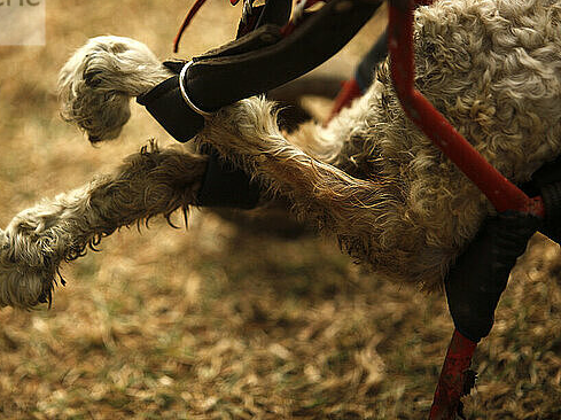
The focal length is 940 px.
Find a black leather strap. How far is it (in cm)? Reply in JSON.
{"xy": [257, 63], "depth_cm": 52.0}
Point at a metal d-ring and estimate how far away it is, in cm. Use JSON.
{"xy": [186, 93], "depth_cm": 55.4}
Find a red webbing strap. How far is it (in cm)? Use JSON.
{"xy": [199, 6], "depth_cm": 58.4}
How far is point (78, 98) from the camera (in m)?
0.599
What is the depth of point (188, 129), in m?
0.566
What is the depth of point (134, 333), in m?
0.801
